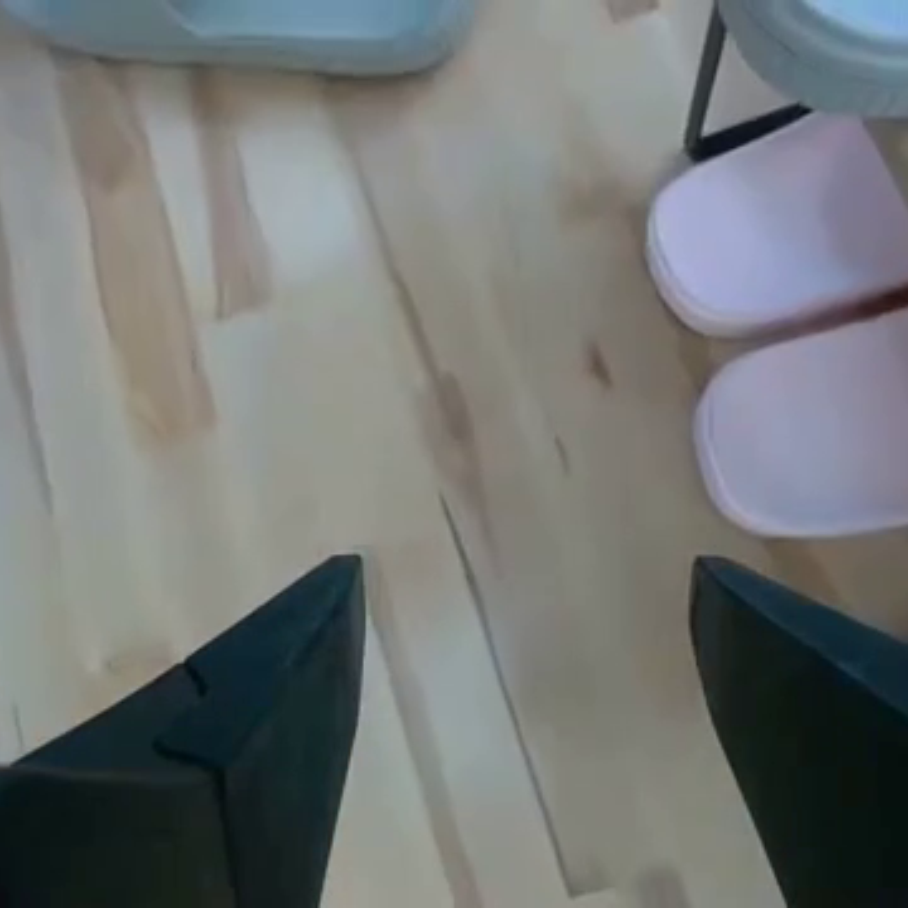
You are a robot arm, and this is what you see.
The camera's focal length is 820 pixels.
In gripper coordinates, how is the grey-green slide at x=319, y=36 offset from the fingertips (cm)? Answer in a sentence.
Answer: Using the gripper's own axes, the move from the fingertips to the grey-green slide at x=319, y=36 is 8.5 centimetres to the left, 10.4 centimetres up and 34.3 centimetres forward.
What is the remaining forward travel for the fingers to reach the textured footbed at x=858, y=430 (cm)? Answer in a sentence.
Answer: Depth-wise, along the approach, the textured footbed at x=858, y=430 lies in front of the fingers by 20.9 centimetres.
left or right to line up w/ the textured footbed at x=858, y=430? Answer in a sentence.
Answer: Relative to the end effector, the textured footbed at x=858, y=430 falls on the right.
